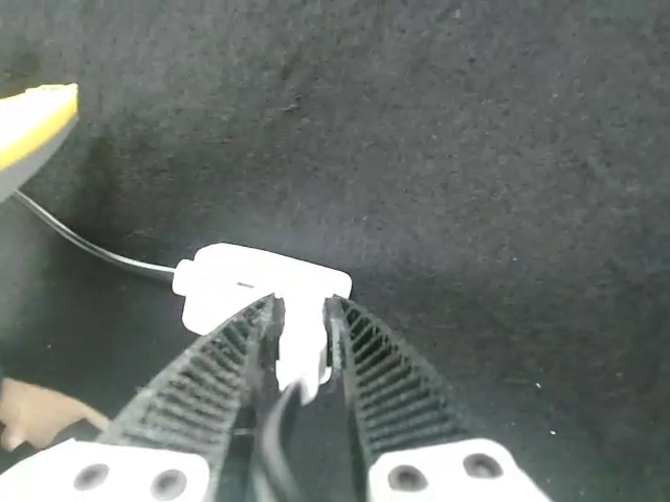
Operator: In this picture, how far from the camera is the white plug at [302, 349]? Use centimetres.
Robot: Approximately 12.2 centimetres
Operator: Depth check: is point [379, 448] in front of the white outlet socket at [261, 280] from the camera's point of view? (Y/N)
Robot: Y
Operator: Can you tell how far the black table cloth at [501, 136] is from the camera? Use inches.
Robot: Approximately 5.7 inches
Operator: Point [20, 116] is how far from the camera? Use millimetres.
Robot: Approximately 132 millimetres
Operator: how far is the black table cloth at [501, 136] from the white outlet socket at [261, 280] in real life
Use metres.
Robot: Approximately 0.086 metres
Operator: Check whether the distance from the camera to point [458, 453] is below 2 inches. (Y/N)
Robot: N
